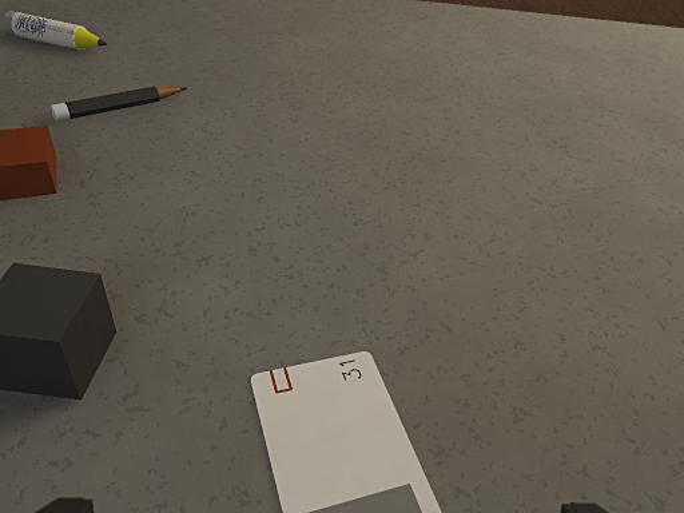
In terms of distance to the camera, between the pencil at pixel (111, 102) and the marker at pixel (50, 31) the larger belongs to the marker.
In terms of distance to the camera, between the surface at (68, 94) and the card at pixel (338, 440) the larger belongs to the surface at (68, 94).
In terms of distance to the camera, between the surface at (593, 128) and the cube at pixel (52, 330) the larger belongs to the surface at (593, 128).
